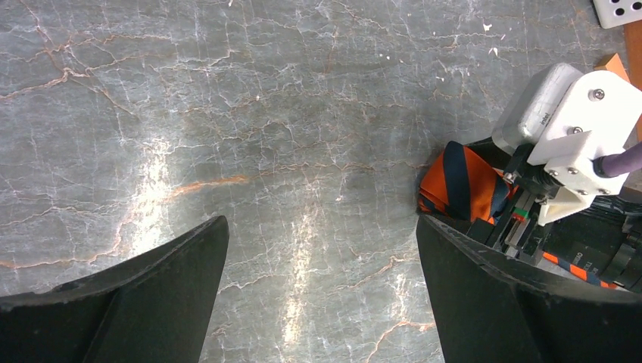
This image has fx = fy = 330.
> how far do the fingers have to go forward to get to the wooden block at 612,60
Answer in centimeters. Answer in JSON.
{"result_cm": 25.7}
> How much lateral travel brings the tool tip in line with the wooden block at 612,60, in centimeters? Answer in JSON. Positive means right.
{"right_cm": 32.7}
